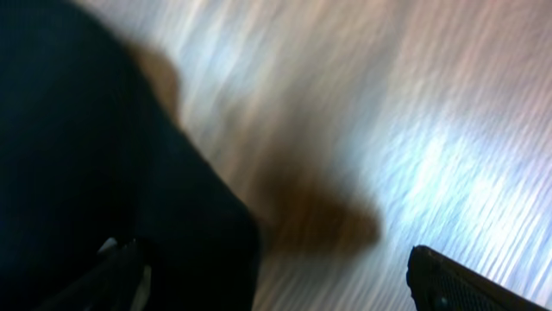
After a 30 millimeters push forward along its pointing axis, is the end effector still shy of the black garment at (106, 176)? -> No.
Gripper-frame vertical error to the black garment? -> Moving 22 millimeters up aligns it.
Which way is the black garment from the gripper, left or right? -> Left, I think.
